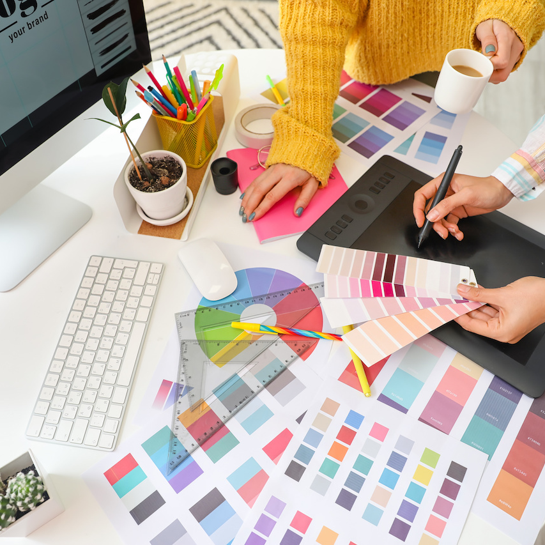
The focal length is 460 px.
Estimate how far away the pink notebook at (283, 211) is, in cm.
90.9
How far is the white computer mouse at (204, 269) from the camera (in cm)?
80.7
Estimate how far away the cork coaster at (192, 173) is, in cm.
94.6
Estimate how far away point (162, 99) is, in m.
0.868
